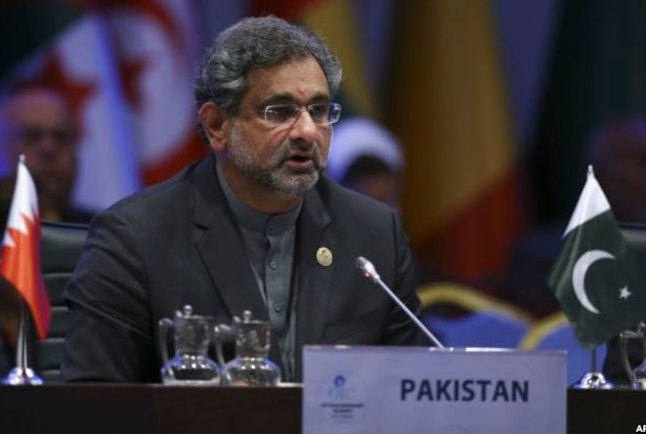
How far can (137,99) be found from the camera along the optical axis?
12.4m

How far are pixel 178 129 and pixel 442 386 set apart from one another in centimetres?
743

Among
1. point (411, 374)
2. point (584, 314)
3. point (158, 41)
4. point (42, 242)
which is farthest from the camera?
point (158, 41)

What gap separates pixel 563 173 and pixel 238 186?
6.65m

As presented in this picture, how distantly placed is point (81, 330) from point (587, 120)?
7193 millimetres

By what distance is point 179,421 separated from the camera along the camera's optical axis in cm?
511

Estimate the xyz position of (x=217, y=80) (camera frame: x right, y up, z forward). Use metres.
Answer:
(-0.24, 0.32, 7.04)

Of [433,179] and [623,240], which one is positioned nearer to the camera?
[623,240]

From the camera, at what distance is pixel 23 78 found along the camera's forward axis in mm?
11978

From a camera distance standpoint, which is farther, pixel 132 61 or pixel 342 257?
pixel 132 61

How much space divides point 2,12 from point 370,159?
1.58m

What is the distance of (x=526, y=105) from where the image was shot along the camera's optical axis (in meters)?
14.1

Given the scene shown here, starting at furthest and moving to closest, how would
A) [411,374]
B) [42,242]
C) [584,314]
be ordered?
[42,242] → [584,314] → [411,374]

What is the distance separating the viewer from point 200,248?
6889 mm

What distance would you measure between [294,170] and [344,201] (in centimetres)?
58

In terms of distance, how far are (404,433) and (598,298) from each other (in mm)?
1531

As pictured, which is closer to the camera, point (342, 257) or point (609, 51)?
point (342, 257)

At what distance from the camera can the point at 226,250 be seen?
22.7 ft

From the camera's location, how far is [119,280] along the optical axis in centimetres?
670

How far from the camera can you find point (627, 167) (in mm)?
12661

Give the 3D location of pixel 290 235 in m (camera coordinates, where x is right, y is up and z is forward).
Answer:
(-0.08, -0.05, 7.27)

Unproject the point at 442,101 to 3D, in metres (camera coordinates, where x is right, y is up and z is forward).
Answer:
(0.53, 0.51, 13.37)

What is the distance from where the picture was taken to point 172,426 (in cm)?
511
